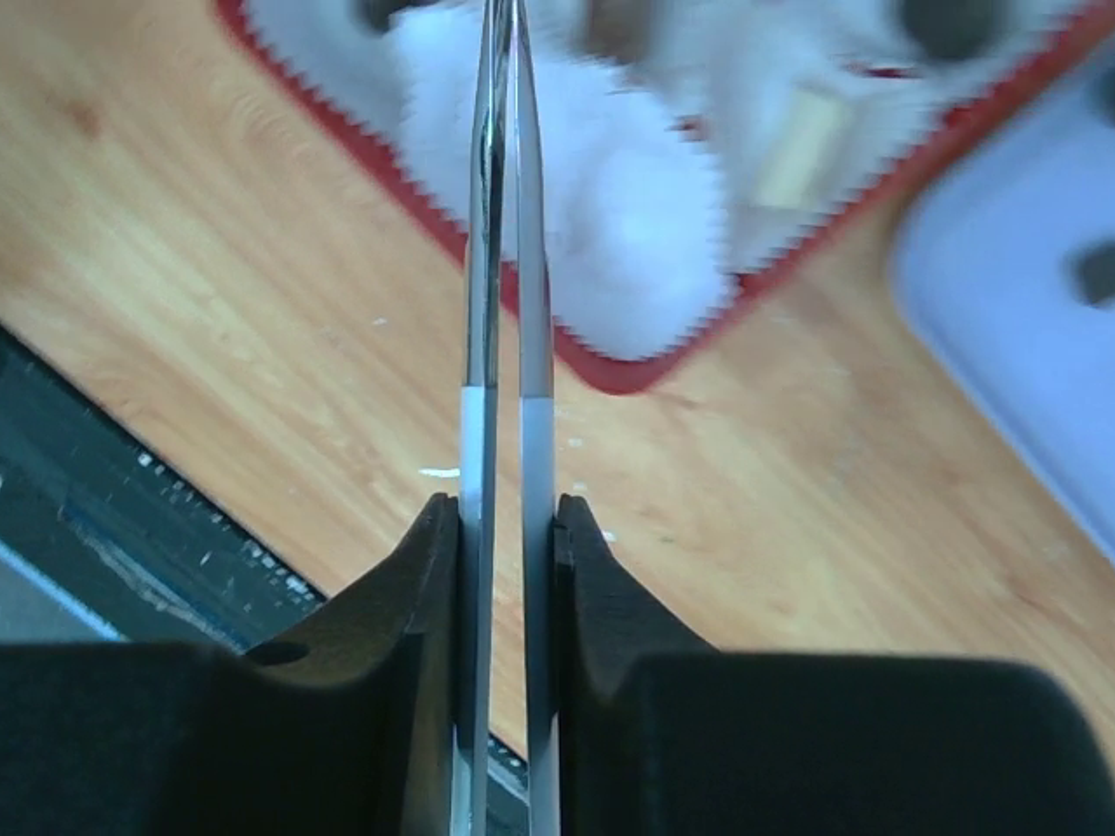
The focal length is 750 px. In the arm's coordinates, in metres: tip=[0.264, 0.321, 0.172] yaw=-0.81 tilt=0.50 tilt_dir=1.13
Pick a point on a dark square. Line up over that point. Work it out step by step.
Dark square: at (1110, 270)
Going straight down, the gripper lands at: (598, 334)
Offset right in the image ≈ 0.163 m
Offset up in the image ≈ 0.026 m
Image right, in the arm's axes = (cos(yaw), sin(yaw)) = (cos(-0.81), sin(-0.81)) = (0.689, -0.724)
Image up, in the arm's axes = (-sin(yaw), cos(yaw)) = (0.724, 0.689)
Move = offset right * image right + offset up * image up = 0.163 * (0.689, -0.724) + 0.026 * (0.724, 0.689) = (0.131, -0.100) m
Goal = tip + move = (0.264, 0.321) + (0.131, -0.100) = (0.395, 0.221) m
Length of the move = sqrt(0.131^2 + (-0.100)^2) = 0.165 m
Lined up already (within 0.02 m)? 0.165 >= 0.02, so no
